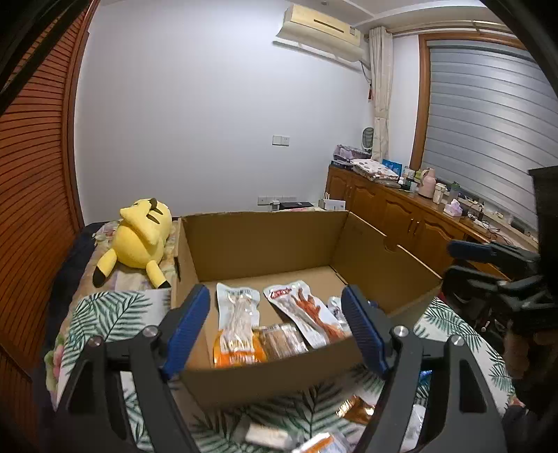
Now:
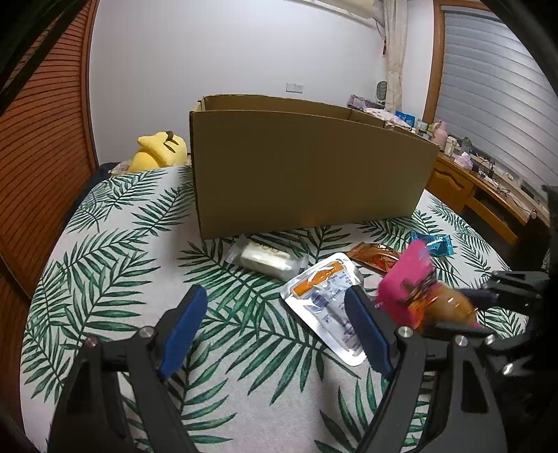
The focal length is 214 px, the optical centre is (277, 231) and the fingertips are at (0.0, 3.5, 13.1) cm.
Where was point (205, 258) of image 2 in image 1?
[212, 432]
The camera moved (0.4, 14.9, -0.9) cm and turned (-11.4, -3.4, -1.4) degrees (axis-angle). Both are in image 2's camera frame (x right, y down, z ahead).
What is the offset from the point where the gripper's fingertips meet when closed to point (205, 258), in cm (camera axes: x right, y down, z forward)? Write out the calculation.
Match in image 1: (212, 432)
Lens distortion: too large to triangulate
Depth by eye ≈ 18.7 cm
Right of the camera ≈ -6.5 cm
Down from the camera ≈ 2.5 cm
From the fingertips = (right, down, depth) - fingertips = (-6.5, 2.5, 18.7) - (0.0, 3.5, 13.1) = (-6.5, -1.0, 5.6) cm
Between the fingers? no
